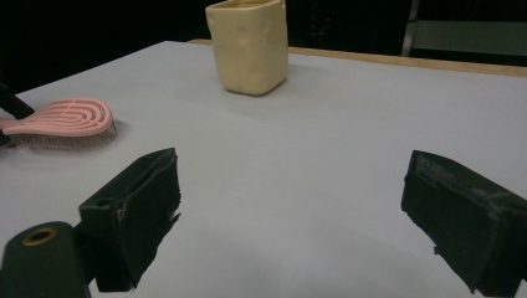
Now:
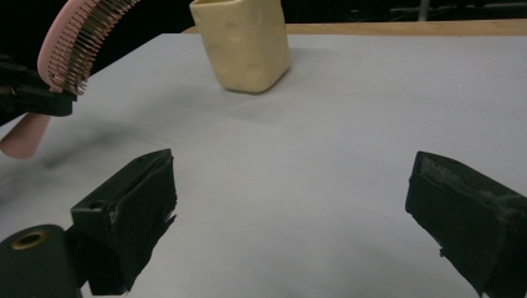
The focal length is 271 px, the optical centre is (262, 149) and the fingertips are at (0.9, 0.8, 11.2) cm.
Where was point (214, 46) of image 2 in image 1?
[222, 47]
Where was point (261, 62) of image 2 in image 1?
[264, 66]
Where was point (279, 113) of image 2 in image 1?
[276, 113]
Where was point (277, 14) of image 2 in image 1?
[282, 27]
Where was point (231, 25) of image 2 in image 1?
[242, 29]
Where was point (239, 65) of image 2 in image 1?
[243, 66]
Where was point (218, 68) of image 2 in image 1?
[222, 69]
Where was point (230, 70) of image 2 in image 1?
[234, 71]
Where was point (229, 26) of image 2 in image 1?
[240, 30]
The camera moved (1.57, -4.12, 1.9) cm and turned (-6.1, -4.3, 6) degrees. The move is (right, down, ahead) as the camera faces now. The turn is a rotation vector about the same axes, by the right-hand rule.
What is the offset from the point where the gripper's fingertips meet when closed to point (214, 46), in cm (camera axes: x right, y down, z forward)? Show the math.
Match in image 1: (222, 47)
Lens distortion: small
Corrected for the turn = (222, 47) rotated by (6.1, 4.3, -6) degrees = (229, 18)
Shift in y = 18 − 46 = -28 px
Pixels from centre = 18 − 149 = -131 px
Depth = (focal length × move down − pixels from centre × move ahead) ÷ shift = (271 × (-4.12) − (-131) × 1.9) ÷ (-28) = (-1116.52 − (-248.9)) ÷ (-28) = -867.62 ÷ (-28) = 31.0 cm
Right of the camera = (x − centre x) × depth ÷ focal length = (214 − 262) × 31.0 ÷ 271 = -5.5 cm
Down from the camera = (y − centre y) × depth ÷ focal length = (46 − 149) × 31.0 ÷ 271 = -11.8 cm
Offset = (right, down, depth) − fingertips = (-5.5, -11.8, 31.0) − (0.9, 0.8, 11.2) = (-6.4, -12.6, 19.8) cm
Is that point where the fingertips would close? no
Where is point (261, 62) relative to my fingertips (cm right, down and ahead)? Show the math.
Match in image 1: (264, 66)
Lens distortion: small
Corrected for the turn = (264, 66) rotated by (6.1, 4.3, -6) degrees = (274, 32)
Shift in y = 32 − 62 = -30 px
Pixels from centre = 32 − 149 = -117 px
Depth = (focal length × move down − pixels from centre × move ahead) ÷ shift = (271 × (-4.12) − (-117) × 1.9) ÷ (-30) = (-1116.52 − (-222.3)) ÷ (-30) = -894.22 ÷ (-30) = 29.8 cm
Right of the camera = (x − centre x) × depth ÷ focal length = (261 − 262) × 29.8 ÷ 271 = -0.1 cm
Down from the camera = (y − centre y) × depth ÷ focal length = (62 − 149) × 29.8 ÷ 271 = -9.6 cm
Offset = (right, down, depth) − fingertips = (-0.1, -9.6, 29.8) − (0.9, 0.8, 11.2) = (-1.0, -10.4, 18.6) cm
Is that point where the fingertips would close? no
